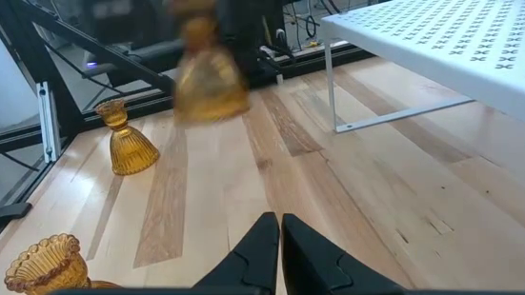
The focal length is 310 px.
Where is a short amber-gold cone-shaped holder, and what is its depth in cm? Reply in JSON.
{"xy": [133, 152], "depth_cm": 42.0}
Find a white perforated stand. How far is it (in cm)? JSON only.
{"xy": [473, 43], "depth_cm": 17.3}
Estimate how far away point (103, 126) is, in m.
0.61
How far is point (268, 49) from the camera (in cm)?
60.9
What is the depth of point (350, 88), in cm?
50.7
